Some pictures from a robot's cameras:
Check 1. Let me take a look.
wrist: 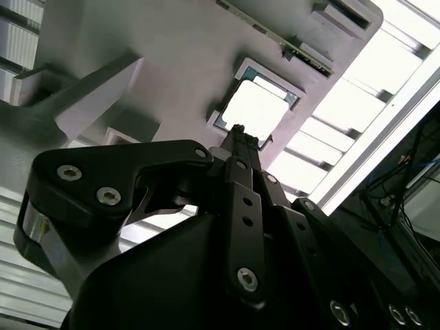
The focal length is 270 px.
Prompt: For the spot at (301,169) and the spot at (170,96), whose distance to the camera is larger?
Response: the spot at (301,169)

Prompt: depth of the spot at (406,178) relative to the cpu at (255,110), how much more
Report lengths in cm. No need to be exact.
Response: approx. 78 centimeters

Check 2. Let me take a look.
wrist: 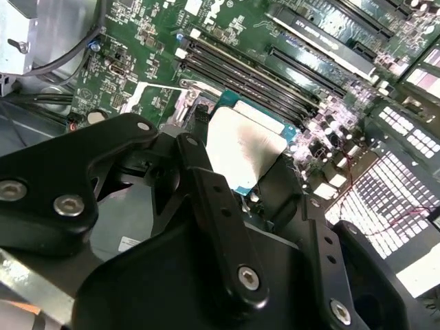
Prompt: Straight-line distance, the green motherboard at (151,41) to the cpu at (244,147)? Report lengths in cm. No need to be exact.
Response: approx. 17 centimeters

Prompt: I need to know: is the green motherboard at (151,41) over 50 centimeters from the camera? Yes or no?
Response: no

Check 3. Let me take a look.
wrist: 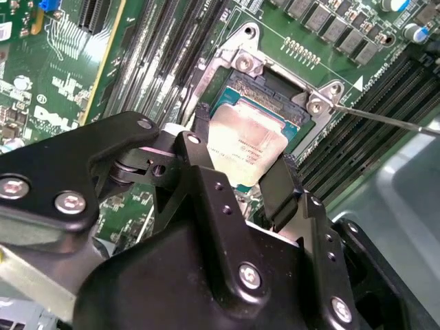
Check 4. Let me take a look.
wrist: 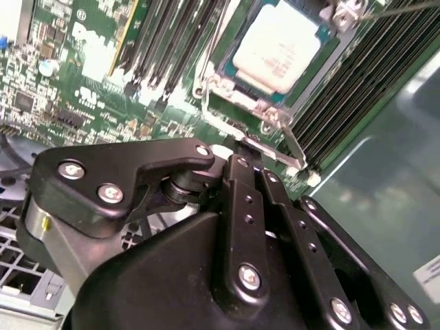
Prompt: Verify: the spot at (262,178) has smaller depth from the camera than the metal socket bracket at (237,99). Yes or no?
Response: yes

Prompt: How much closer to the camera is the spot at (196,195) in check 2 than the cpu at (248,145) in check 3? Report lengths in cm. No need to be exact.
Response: 6 centimeters

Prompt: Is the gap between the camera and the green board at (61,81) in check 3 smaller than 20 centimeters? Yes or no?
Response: yes

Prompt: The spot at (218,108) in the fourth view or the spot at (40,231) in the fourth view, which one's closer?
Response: the spot at (40,231) in the fourth view

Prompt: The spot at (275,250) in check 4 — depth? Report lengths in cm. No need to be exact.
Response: approx. 9 centimeters

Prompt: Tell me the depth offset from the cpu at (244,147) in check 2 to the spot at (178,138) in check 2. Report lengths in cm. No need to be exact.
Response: approx. -3 centimeters

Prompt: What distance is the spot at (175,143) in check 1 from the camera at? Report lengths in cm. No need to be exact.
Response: approx. 11 centimeters

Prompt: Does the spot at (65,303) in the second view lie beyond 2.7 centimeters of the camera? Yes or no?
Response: yes

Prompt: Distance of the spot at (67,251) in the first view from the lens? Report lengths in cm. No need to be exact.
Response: approx. 7 centimeters

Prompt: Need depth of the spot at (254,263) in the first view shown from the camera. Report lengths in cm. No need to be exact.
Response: approx. 7 centimeters

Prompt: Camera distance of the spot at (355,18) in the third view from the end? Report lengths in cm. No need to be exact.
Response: approx. 24 centimeters

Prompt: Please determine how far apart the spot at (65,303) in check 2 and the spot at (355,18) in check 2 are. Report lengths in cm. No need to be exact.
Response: approx. 29 centimeters

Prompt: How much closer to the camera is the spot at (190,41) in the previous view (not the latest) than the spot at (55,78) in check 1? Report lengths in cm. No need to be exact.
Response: 8 centimeters

